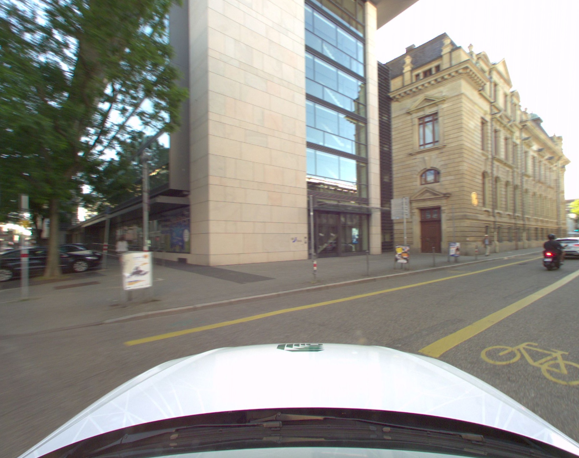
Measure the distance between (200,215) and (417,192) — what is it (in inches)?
736

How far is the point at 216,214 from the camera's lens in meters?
14.9

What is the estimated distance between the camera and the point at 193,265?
48.8ft

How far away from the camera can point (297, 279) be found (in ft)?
33.0

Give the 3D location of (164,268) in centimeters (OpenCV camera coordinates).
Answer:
(-609, 192, 1379)

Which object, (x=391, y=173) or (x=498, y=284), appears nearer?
(x=498, y=284)

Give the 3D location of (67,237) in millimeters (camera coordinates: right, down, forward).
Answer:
(-52695, 2030, 67639)

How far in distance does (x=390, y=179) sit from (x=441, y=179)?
4535mm

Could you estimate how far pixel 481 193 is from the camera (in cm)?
2435

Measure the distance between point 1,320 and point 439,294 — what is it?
10.1 metres

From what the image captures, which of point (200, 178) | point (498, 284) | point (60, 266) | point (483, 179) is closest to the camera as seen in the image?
point (498, 284)

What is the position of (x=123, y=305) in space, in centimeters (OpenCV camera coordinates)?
(-397, 180, 676)

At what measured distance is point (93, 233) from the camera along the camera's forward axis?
37379mm

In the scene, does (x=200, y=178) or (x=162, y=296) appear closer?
(x=162, y=296)

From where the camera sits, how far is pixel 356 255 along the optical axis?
68.2ft

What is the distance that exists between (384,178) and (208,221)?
58.5 feet

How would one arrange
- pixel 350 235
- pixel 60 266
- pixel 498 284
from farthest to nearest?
pixel 350 235
pixel 60 266
pixel 498 284

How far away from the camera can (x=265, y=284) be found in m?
9.12

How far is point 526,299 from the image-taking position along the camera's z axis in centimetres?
668

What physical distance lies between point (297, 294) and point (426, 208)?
826 inches

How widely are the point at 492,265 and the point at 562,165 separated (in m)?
49.1

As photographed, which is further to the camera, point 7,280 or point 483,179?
point 483,179

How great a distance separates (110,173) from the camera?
1482 centimetres
